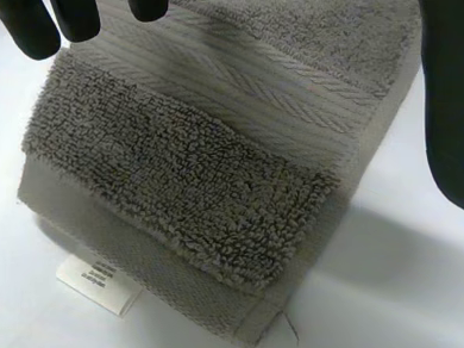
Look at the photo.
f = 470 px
Input: is the white label thinner than 3 cm across
Options: Yes | No
Output: Yes
